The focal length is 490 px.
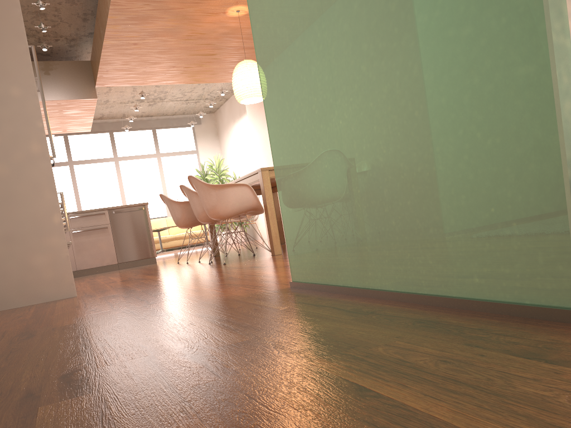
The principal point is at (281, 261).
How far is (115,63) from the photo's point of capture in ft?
22.0

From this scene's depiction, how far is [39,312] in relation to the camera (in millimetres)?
2844

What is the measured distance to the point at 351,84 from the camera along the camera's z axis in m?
1.49

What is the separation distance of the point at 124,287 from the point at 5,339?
67.3 inches

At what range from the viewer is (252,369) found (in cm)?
100

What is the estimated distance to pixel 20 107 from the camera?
3395 millimetres

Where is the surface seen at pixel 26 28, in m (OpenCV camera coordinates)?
(-3.41, -3.12, 6.58)

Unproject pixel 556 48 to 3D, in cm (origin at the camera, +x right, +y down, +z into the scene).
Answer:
(221, -172, 396)

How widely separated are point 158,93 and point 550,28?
34.3ft

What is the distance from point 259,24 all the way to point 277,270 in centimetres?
147

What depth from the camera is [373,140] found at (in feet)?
4.73

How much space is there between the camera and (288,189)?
201 centimetres

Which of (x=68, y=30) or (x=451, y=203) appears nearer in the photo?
(x=451, y=203)

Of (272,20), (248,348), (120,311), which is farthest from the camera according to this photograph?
(120,311)

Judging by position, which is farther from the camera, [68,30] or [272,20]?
[68,30]

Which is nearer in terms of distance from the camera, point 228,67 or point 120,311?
point 120,311

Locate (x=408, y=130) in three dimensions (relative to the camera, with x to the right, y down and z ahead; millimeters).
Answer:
(334, -348, 1298)

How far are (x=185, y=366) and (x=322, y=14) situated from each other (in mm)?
1174

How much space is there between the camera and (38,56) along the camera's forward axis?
7.52m

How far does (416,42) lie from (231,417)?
99 cm

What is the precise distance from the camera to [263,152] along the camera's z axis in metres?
8.64

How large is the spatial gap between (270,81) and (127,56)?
5337 mm

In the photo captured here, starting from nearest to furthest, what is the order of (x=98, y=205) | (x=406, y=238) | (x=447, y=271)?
(x=447, y=271)
(x=406, y=238)
(x=98, y=205)
